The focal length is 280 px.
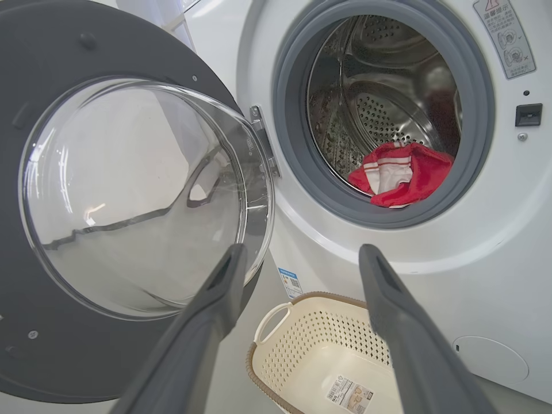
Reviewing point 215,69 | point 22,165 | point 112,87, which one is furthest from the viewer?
point 215,69

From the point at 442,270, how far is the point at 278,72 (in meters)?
0.375

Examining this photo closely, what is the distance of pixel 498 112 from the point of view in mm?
259

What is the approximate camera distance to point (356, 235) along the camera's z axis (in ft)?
1.575

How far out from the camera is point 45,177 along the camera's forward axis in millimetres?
240

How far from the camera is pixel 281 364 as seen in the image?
0.538m

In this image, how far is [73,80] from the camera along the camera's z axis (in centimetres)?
25.8

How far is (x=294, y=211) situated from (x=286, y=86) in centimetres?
22.9

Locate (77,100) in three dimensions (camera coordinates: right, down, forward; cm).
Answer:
(-18.2, -9.8, 26.2)

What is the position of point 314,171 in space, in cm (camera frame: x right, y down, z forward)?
(7.3, -6.5, 50.3)

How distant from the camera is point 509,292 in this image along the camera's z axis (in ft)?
1.050

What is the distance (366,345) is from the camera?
531 millimetres

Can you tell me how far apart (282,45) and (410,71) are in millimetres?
326

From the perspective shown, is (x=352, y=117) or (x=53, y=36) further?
(x=352, y=117)

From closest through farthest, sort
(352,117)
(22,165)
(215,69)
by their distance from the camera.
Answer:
(22,165), (215,69), (352,117)

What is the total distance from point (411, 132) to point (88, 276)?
2.106ft

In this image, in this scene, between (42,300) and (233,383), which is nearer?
(42,300)

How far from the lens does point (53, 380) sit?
0.751 ft

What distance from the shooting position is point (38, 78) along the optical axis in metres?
0.235

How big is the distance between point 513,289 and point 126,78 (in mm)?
508

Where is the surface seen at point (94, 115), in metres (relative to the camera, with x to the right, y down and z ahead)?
(-0.176, -0.089, 0.277)

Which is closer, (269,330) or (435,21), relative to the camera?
(435,21)

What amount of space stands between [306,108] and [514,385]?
549 mm
